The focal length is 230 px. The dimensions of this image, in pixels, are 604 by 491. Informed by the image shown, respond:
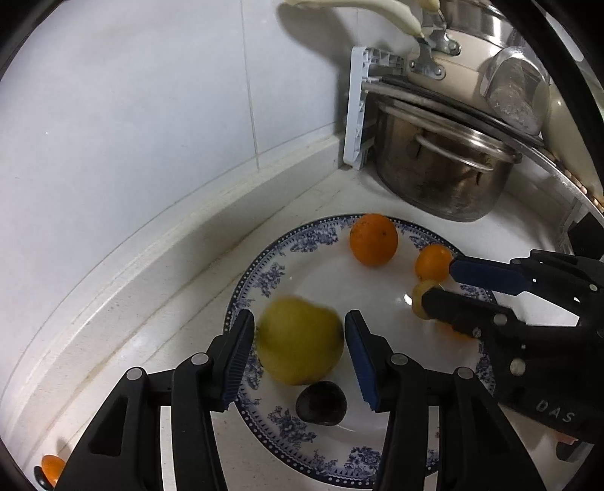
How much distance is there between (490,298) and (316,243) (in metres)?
0.160

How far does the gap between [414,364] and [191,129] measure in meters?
0.180

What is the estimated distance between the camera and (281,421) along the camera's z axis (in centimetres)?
10.5

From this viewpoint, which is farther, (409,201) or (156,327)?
(409,201)

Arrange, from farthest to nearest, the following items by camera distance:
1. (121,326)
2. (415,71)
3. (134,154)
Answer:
(415,71) → (121,326) → (134,154)

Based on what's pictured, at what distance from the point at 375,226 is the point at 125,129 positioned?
0.181 metres

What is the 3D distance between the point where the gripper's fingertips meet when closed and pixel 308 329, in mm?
34

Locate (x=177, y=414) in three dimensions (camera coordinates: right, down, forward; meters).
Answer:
(-0.033, 0.044, 0.046)

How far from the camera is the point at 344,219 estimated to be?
0.205 meters

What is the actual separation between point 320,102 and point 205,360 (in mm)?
259

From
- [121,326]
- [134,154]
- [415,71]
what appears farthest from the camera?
[415,71]

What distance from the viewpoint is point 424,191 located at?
0.701ft

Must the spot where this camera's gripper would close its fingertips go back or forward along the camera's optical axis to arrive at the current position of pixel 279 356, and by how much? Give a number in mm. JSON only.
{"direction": "back", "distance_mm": 36}

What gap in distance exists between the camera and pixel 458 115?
5.67 inches

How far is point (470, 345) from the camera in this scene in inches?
5.04

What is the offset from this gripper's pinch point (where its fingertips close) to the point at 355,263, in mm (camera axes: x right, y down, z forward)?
(46, -28, 53)

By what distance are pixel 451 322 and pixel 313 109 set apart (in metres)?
0.233

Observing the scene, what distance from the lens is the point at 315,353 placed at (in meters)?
0.094

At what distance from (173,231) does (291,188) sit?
0.415ft

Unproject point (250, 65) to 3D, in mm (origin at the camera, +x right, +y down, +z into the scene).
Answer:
(-37, -145, 131)

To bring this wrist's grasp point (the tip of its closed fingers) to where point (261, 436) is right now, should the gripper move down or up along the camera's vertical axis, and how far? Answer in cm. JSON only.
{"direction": "down", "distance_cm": 6.3}

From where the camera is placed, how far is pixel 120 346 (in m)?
0.135

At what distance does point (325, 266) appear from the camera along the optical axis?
0.593 feet

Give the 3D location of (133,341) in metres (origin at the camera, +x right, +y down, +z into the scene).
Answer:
(-0.132, 0.069, 0.141)

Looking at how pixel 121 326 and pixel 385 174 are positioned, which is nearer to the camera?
pixel 121 326

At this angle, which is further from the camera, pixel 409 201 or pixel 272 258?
pixel 409 201

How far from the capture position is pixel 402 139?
194mm
